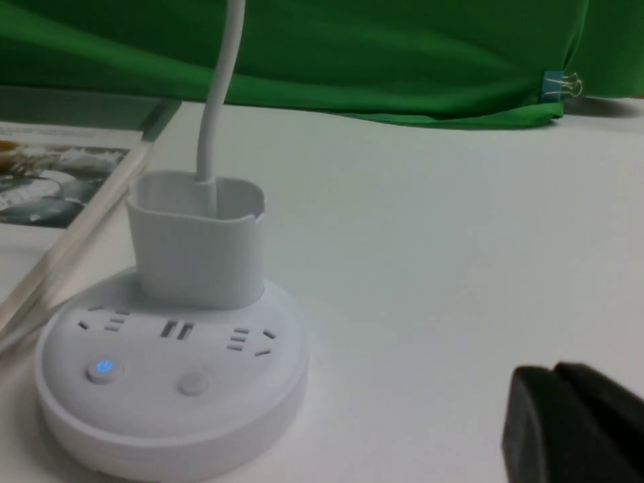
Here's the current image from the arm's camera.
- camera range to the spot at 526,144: 24 in
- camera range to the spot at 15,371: 12 in
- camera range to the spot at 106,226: 17 in
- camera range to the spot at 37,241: 14 in
